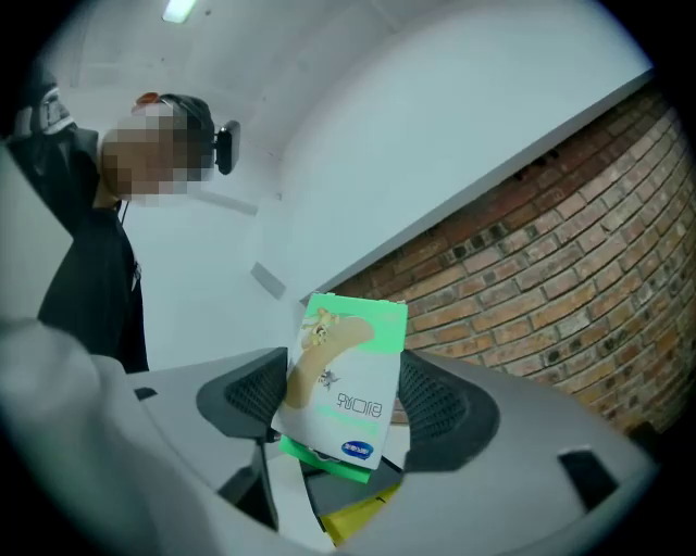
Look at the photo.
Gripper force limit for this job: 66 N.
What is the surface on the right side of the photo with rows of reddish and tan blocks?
It is a brick wall.
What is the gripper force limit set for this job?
66 N
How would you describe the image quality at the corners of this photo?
Dark, with fisheye vignetting
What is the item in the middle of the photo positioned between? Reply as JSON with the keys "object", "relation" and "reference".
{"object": "green-and-white package", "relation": "between", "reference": "two dark gripper pads"}
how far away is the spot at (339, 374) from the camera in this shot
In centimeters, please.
Approximately 9.1cm.
